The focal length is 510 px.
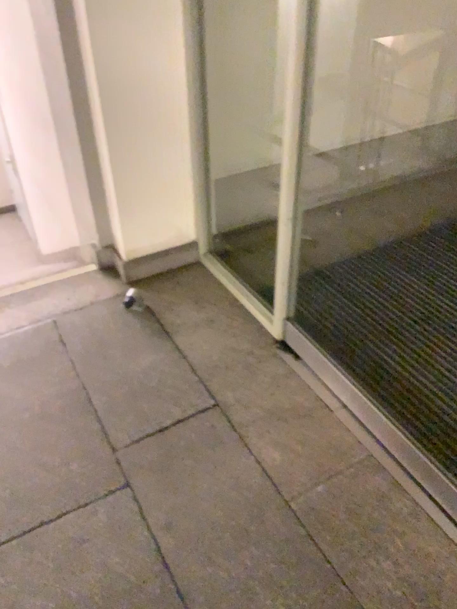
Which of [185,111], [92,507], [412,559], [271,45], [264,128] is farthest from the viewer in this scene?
[264,128]

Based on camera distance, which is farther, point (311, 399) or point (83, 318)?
point (83, 318)

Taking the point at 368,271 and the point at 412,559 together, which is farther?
the point at 368,271

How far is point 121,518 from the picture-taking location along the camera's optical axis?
53.8 inches

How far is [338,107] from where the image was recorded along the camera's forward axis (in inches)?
97.0

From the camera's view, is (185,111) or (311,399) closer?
(311,399)

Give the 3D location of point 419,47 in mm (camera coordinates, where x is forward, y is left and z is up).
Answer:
(2518, -944, 1236)

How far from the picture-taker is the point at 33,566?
1.28 meters

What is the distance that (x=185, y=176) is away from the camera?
2100mm

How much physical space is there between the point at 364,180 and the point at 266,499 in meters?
1.96

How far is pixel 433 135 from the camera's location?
2.89 m

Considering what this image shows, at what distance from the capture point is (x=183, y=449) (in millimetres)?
1552

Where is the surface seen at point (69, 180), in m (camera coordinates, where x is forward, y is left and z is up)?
(2.59, 0.80, 0.59)

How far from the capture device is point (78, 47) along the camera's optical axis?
2.00m

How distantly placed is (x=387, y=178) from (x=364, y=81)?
2.04ft

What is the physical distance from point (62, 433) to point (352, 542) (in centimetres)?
92

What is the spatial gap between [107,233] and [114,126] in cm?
49

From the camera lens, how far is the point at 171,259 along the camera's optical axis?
2.31 metres

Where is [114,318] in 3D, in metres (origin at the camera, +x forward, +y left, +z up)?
(2.09, 0.46, -0.09)

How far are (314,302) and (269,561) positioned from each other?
111cm

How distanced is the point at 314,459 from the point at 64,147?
1.87 metres

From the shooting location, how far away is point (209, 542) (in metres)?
1.32

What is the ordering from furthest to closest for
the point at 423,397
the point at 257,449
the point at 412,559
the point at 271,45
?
1. the point at 271,45
2. the point at 423,397
3. the point at 257,449
4. the point at 412,559
